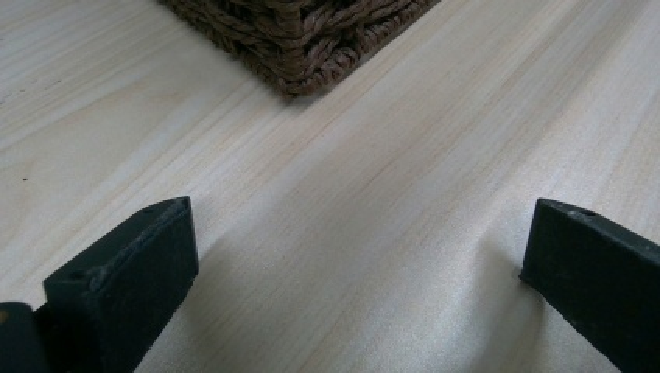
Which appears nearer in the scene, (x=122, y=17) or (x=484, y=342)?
(x=484, y=342)

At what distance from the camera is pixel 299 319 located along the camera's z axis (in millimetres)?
90

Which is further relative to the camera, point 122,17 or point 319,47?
point 122,17

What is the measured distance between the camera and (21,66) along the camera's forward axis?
0.133 meters

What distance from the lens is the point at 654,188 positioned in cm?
10.7

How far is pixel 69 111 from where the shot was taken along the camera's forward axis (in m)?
0.123

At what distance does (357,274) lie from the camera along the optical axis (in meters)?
0.096

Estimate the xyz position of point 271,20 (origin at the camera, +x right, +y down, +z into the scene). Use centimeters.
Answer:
(-1.8, -5.2, 10.5)

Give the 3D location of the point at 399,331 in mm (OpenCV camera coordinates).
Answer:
(18, 38, 89)

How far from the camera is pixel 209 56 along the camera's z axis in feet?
0.444

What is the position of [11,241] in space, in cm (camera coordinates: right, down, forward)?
(-9.6, 1.7, 10.1)

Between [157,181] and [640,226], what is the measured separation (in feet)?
0.494

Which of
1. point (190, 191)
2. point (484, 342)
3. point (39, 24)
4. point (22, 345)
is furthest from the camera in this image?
point (39, 24)

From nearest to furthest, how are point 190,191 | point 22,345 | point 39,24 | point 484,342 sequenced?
point 22,345
point 484,342
point 190,191
point 39,24

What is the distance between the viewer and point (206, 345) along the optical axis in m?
0.088

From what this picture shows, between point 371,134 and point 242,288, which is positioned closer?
point 242,288

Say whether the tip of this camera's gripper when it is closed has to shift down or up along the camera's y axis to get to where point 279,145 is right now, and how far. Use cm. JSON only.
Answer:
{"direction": "up", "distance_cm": 2.2}

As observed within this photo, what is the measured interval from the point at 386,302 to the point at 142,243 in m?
0.062

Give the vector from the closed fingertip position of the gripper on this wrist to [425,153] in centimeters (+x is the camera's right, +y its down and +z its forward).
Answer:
(2.3, -1.9, 0.0)

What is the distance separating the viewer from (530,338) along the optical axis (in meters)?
0.087

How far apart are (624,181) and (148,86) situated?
0.170 metres

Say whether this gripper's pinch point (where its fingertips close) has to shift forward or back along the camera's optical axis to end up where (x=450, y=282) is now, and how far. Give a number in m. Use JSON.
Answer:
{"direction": "back", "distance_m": 0.019}

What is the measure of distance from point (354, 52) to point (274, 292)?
91 mm

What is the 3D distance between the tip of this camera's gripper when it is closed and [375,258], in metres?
0.021

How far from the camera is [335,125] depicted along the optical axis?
0.392 feet

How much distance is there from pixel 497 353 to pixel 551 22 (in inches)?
5.39
